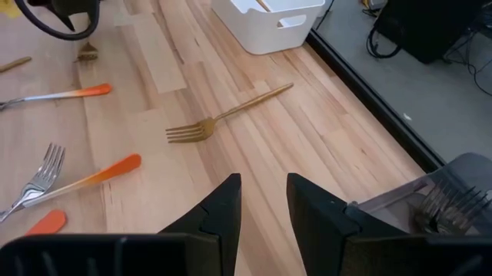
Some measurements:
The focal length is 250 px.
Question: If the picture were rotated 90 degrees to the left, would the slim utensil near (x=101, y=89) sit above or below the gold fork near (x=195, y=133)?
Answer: below

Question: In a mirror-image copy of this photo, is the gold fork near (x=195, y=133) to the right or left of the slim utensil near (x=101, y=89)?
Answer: left

